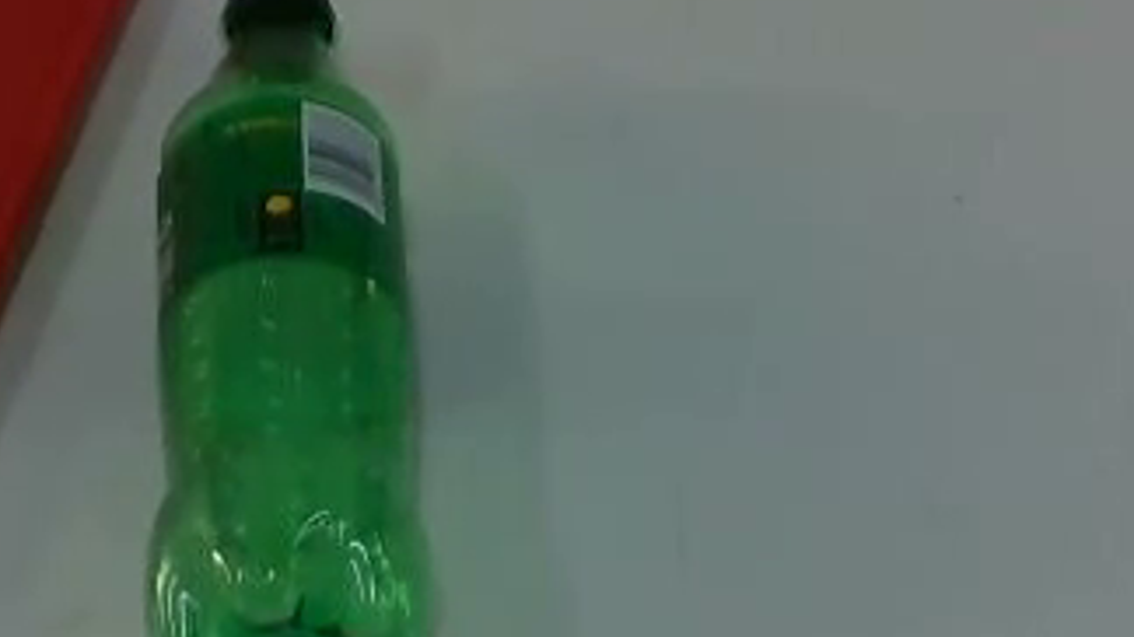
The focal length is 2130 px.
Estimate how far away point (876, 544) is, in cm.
50.3
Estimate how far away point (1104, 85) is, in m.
0.610
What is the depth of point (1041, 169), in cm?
58.8
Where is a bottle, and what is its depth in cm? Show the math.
Pixel: (288, 589)
Edges: (159, 344), (411, 344)
Span in pixels = 411 - 159 = 252 px
True span ≈ 5.8 cm
Depth = focal length · true span / span in pixels = 2130 · 5.8 / 252 = 49.0 cm
